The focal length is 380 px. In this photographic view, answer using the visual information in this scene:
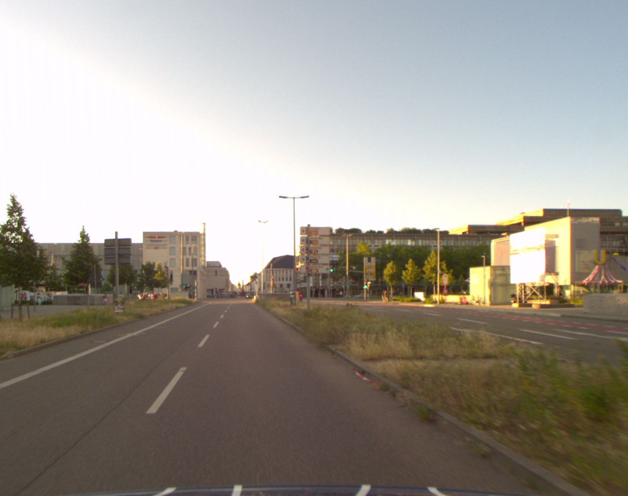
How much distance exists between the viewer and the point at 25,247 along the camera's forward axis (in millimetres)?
15743

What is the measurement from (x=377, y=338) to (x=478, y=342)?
213cm

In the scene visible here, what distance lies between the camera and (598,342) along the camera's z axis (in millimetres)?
13224

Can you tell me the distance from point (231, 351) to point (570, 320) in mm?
21343

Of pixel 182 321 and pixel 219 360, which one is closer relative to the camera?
pixel 219 360

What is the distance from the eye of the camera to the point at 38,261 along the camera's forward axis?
1655 centimetres

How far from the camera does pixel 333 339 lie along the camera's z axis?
9492 mm

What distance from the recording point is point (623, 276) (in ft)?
236

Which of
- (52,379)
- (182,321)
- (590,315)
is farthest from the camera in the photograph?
(590,315)

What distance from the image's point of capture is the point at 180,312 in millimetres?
28982

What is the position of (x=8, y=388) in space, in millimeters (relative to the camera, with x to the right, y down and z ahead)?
(-5711, 2574, 5817)

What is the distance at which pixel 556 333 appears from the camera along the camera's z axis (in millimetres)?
15737

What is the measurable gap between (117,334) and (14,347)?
197 inches

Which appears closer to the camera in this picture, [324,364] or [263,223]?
[324,364]

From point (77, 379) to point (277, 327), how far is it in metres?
10.0

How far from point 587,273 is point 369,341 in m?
74.0

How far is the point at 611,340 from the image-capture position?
13.9 metres

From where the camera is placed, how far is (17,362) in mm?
8247

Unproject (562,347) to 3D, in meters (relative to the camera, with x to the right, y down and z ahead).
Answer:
(6.57, 2.84, 11.73)

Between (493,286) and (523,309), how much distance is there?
34.5 feet

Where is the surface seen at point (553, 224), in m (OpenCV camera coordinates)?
(38.72, -3.16, 74.69)

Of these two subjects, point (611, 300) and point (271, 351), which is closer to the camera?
point (271, 351)

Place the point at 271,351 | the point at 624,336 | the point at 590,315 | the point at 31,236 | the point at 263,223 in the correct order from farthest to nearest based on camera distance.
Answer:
the point at 263,223, the point at 590,315, the point at 31,236, the point at 624,336, the point at 271,351
